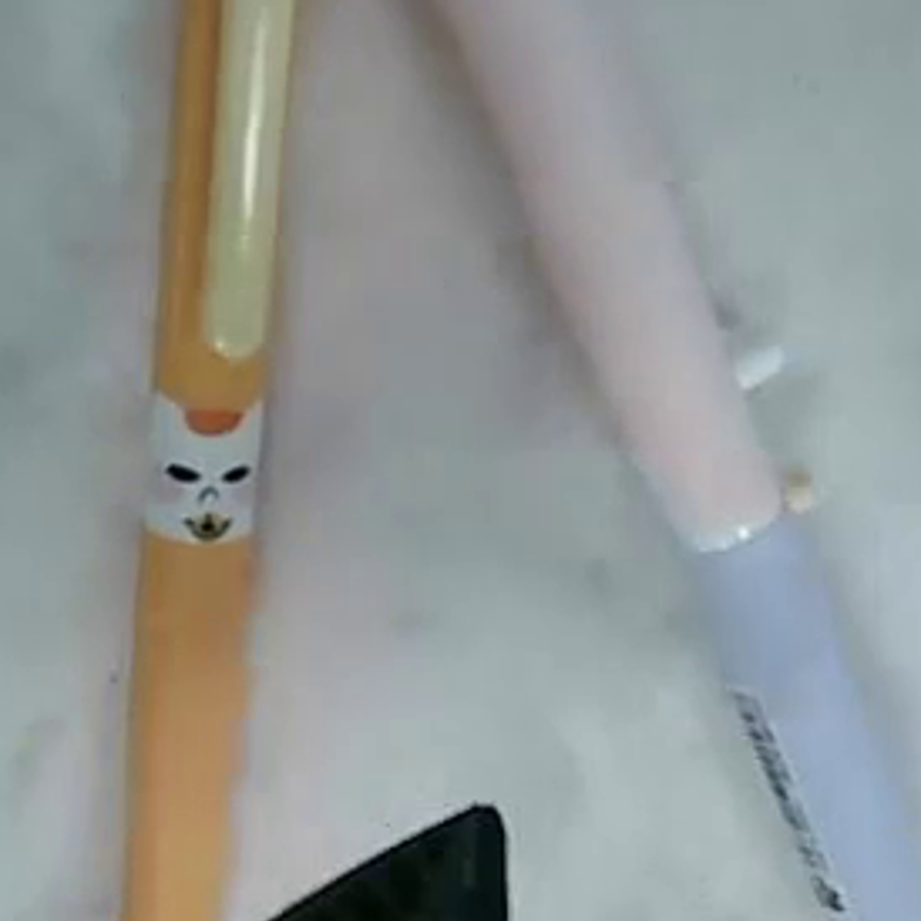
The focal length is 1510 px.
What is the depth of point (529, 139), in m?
0.140
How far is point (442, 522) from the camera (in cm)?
15.9
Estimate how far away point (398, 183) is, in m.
0.145
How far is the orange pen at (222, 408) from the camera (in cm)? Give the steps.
Real span ≈ 1.1 cm
Edges: (151, 403), (262, 411)
Apparent span = sqrt((262 - 151)^2 + (411 - 403)^2) = 111 px
Depth = focal length * real span / apparent span = 1510 * 1.1 / 111 = 15.0 cm
